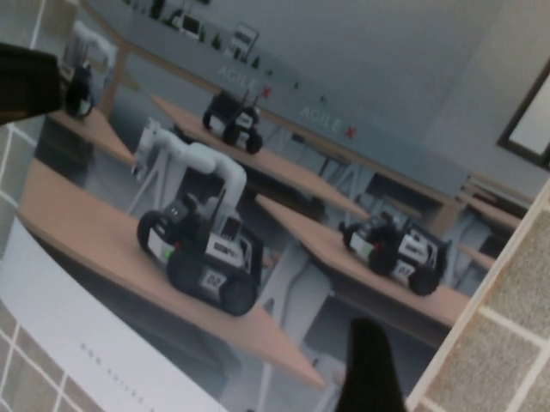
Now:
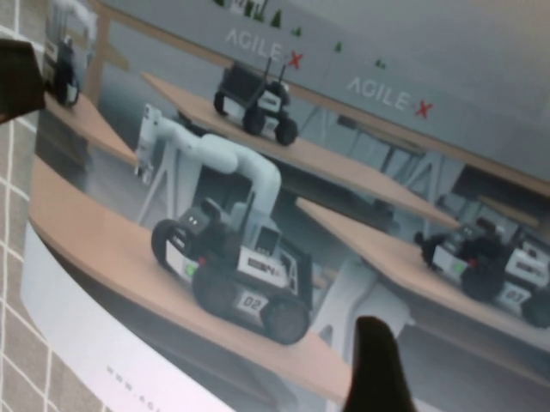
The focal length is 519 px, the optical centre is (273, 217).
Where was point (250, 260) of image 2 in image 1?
[216, 244]
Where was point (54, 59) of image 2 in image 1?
[69, 79]
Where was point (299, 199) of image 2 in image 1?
[258, 195]
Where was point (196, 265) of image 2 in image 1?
[172, 249]
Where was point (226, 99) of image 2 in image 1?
[212, 116]
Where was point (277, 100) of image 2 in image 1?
[249, 120]
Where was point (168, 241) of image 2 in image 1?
[151, 229]
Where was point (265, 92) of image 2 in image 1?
[242, 113]
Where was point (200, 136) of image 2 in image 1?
[189, 144]
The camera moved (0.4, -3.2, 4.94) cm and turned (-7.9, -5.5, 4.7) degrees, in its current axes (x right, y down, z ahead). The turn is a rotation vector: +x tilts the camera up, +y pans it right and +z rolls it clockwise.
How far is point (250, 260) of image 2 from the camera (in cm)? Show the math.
Same point in image 1: (216, 244)
Lens distortion: small
With the camera's turn undone = (216, 244) rotated by (7.9, 5.5, -4.7) degrees = (265, 175)
Parallax in y = 175 − 260 = -85 px
Pixels from centre = 175 − 217 = -42 px
Depth = (focal length × move down − pixels from centre × move ahead) / parallax = (519 × (-3.2) − (-42) × 4.94) / (-85) = (-1660.8 − (-207.48)) / (-85) = -1453.32 / (-85) = 17.1 cm
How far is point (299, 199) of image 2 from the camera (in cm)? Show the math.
Same point in image 1: (258, 195)
Lens distortion: small
With the camera's turn undone = (258, 195) rotated by (7.9, 5.5, -4.7) degrees = (303, 122)
Parallax in y = 122 − 199 = -77 px
Pixels from centre = 122 − 217 = -95 px
Depth = (focal length × move down − pixels from centre × move ahead) / parallax = (519 × (-3.2) − (-95) × 4.94) / (-77) = (-1660.8 − (-469.3)) / (-77) = -1191.5 / (-77) = 15.5 cm
